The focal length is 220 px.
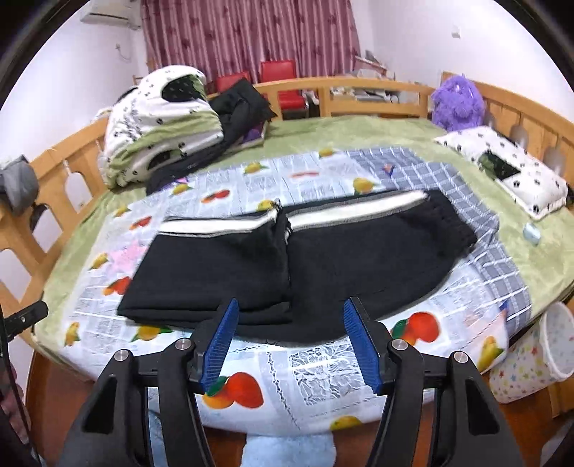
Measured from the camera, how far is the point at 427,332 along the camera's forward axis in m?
0.23

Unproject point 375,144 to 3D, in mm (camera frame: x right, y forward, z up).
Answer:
(328, 754, 389)

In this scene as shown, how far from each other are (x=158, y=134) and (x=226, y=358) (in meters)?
0.79

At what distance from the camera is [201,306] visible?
0.28 meters

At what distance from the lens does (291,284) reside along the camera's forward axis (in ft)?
1.00

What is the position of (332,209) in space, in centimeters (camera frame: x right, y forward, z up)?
(8.0, 42.6, 7.0)

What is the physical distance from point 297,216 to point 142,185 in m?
0.76

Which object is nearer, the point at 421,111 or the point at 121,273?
the point at 121,273

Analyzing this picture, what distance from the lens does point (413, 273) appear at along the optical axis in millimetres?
294

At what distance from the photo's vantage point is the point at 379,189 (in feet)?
1.63

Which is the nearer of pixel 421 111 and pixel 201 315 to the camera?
pixel 201 315

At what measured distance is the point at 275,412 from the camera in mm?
206

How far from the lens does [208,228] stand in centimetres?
39.1

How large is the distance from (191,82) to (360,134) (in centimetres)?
75.7

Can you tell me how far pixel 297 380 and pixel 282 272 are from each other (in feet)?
0.48

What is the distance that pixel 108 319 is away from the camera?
298 millimetres

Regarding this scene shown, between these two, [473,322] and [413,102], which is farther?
[413,102]

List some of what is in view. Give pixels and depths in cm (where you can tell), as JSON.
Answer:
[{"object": "wooden rail", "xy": [359, 93], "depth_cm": 162.7}, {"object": "spotted pillow", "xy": [509, 169]}, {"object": "pants", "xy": [323, 255], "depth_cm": 35.2}, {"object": "purple plush toy", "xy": [457, 102]}, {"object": "star-print bin", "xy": [538, 356]}]
